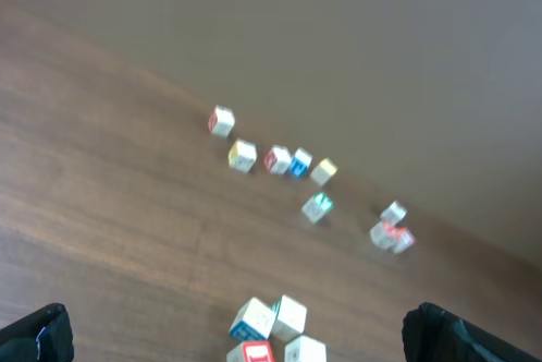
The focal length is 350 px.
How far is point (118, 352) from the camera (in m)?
0.278
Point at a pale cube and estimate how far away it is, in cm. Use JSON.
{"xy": [305, 350], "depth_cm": 33.2}
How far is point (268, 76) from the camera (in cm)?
59.0
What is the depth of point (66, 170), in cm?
36.9
